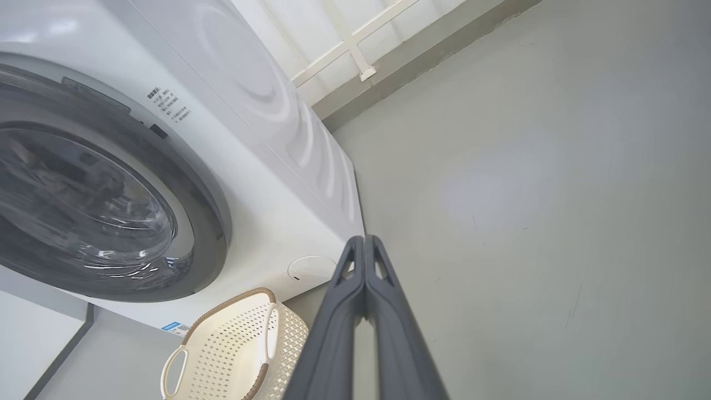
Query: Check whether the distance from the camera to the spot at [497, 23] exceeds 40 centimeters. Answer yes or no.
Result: yes
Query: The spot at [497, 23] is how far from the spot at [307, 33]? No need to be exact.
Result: 67 centimeters
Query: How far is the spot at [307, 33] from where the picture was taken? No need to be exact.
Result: 97 centimeters
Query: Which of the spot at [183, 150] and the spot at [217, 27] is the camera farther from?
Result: the spot at [217, 27]
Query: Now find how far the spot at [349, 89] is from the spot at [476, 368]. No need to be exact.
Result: 101 centimeters
